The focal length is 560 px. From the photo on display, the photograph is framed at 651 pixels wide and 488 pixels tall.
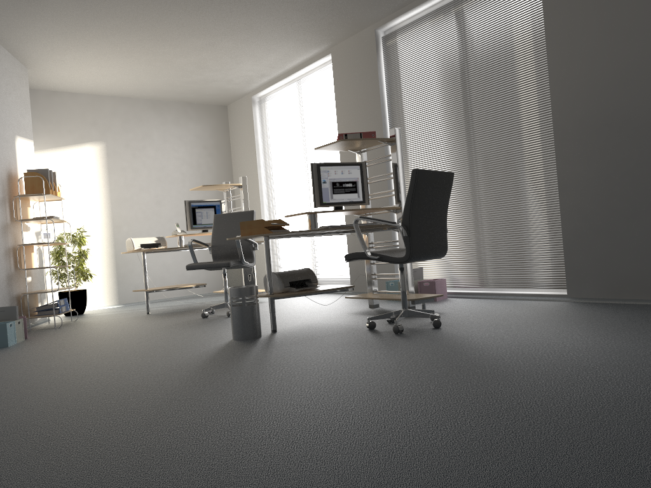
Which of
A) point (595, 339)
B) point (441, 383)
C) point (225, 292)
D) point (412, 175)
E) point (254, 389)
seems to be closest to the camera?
point (441, 383)

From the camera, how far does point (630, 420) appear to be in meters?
1.71

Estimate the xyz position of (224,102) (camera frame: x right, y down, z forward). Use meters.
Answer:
(-1.60, -2.23, 8.88)

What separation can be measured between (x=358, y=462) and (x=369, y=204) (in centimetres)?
349

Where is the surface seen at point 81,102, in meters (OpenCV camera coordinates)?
(-3.36, -1.95, 7.78)

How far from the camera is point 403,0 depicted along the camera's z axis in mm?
5635

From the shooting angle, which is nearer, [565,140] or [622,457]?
[622,457]

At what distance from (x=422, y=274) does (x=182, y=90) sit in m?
4.59

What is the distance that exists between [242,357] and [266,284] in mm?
1078

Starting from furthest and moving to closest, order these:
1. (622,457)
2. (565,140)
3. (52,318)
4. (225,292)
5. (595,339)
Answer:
(52,318) → (225,292) → (565,140) → (595,339) → (622,457)

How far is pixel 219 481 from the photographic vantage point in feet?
4.98

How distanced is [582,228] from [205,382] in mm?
3193

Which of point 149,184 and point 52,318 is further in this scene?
point 149,184

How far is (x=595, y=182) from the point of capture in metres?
4.31

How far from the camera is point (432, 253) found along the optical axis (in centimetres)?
380

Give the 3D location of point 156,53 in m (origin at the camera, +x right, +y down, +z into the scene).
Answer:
(-1.96, -2.20, 6.52)

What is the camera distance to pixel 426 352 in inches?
117

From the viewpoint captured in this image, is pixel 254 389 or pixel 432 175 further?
pixel 432 175

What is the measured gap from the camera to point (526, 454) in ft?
5.02

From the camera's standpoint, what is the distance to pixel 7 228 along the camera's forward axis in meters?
5.68

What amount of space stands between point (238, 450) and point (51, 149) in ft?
22.8

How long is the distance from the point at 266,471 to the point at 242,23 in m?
5.26

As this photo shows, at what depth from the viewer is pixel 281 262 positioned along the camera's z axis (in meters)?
8.42
